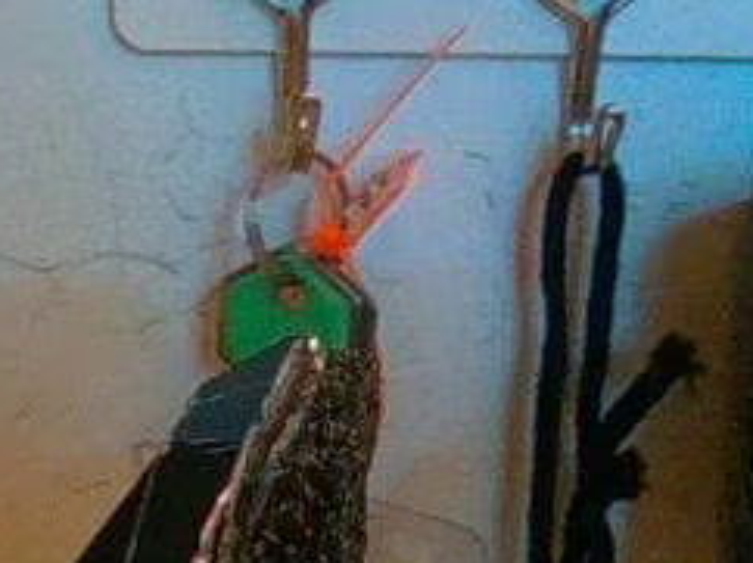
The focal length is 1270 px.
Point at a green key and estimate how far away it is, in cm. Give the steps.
Position in the image: (278, 300)
Endpoints: (222, 311), (363, 290)
Size in the image = sqrt((363 - 222)^2 + (311 - 290)^2) = 143 px
Physical size ≈ 1.7 cm
Distance = focal length * physical size / size in the image = 1270 * 1.7 / 143 = 15.1 cm
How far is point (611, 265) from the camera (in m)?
0.149
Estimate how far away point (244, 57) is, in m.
0.141
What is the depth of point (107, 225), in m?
0.146
